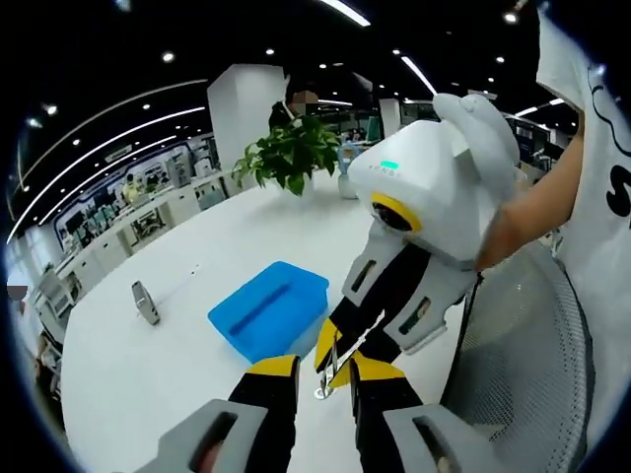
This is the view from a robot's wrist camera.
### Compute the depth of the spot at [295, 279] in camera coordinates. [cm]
Around 37.2 cm.

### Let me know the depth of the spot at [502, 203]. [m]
Around 0.066 m.

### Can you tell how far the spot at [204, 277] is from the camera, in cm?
Around 44.9 cm.

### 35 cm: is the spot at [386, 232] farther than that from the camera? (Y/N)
N.

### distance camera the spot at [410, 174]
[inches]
Around 2.7 in.

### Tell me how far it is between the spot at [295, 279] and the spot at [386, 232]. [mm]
Around 257 mm.

